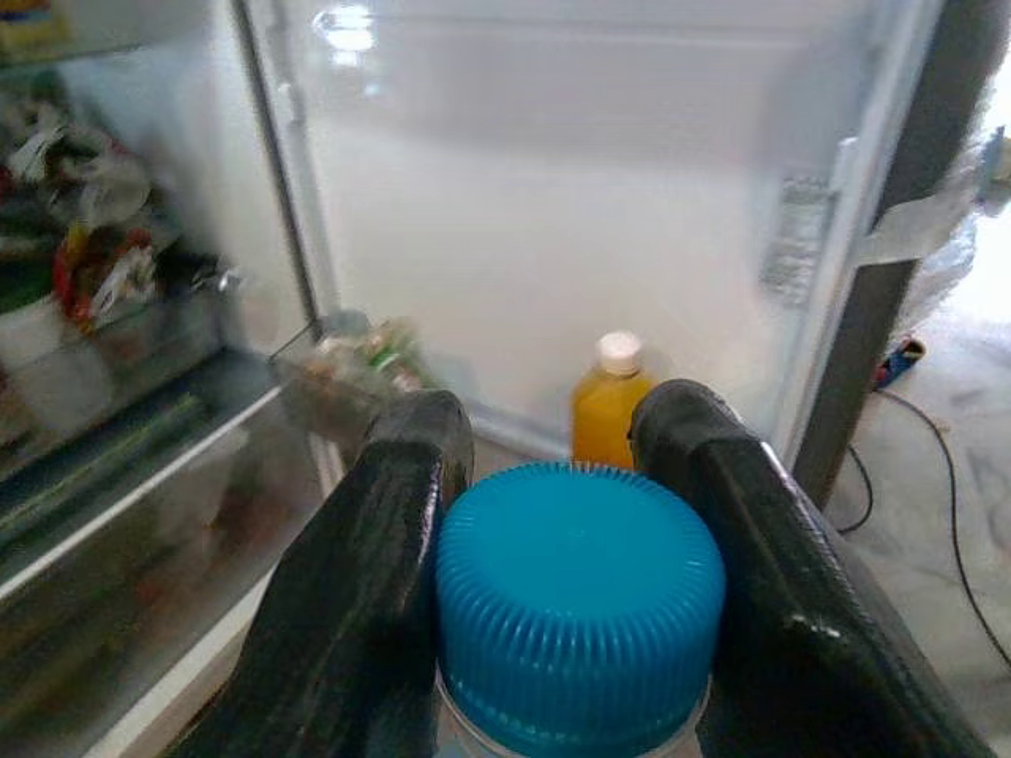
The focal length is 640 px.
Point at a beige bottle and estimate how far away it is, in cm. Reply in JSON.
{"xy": [612, 387], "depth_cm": 41.7}
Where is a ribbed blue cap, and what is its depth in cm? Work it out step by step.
Pixel: (580, 575)
Opposite edges: (440, 607), (720, 613)
Size in the image = sqrt((720 - 440)^2 + (613 - 607)^2) = 280 px
Real size ≈ 2.7 cm
Distance = focal length * real size / size in the image = 640 * 2.7 / 280 = 6.2 cm
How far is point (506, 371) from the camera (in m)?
0.59
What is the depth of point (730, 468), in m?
0.07
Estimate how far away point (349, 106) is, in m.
0.54
